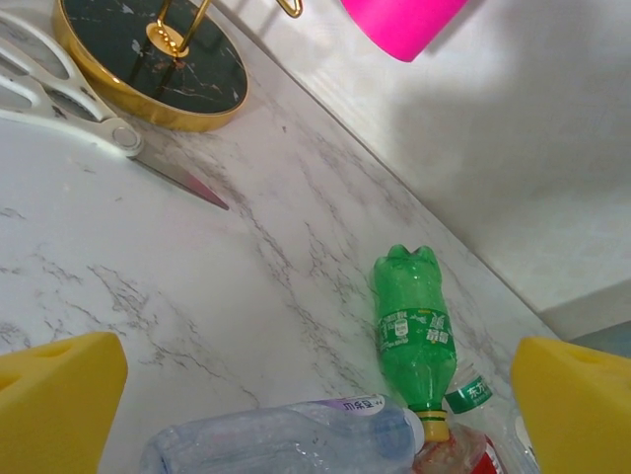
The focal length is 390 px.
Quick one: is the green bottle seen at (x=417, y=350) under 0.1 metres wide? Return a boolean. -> true
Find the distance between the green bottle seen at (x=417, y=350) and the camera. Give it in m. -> roughly 0.298 metres
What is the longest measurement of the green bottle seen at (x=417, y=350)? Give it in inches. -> roughly 6.3 inches
